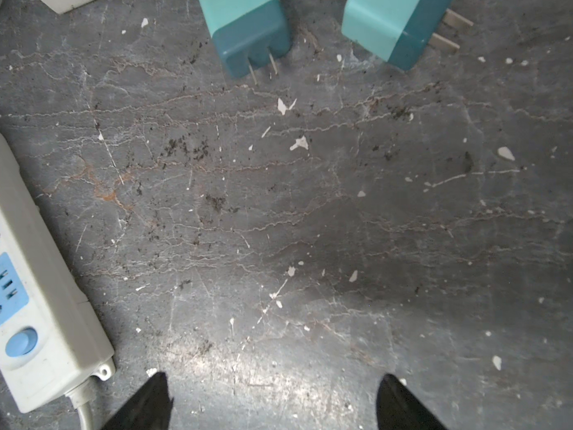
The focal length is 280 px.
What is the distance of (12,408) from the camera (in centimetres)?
18.8

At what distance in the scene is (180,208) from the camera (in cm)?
17.9

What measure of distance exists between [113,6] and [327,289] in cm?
22.9

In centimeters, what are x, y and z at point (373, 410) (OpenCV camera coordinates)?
(5.0, 10.6, 15.7)

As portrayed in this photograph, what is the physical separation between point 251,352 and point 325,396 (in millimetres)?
50

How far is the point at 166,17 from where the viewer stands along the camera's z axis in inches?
7.33

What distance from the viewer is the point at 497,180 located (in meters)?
0.156

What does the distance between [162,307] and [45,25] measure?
21.0 cm

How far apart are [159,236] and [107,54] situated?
12.5cm

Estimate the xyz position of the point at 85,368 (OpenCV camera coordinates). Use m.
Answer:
(-0.120, 0.086, 0.156)

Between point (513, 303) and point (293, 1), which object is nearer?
point (513, 303)

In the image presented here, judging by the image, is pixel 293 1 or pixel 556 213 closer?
pixel 556 213

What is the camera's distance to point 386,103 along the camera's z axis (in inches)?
6.50

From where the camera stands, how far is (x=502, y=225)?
15.4 centimetres

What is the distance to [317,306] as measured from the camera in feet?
0.538

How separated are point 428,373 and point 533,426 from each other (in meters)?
0.055

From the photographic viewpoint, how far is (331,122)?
0.554ft

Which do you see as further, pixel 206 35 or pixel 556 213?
pixel 206 35

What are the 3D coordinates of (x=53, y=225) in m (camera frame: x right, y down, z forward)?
(-0.168, 0.008, 0.191)

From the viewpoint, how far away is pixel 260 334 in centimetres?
16.8

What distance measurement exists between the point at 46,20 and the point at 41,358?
21.9 centimetres
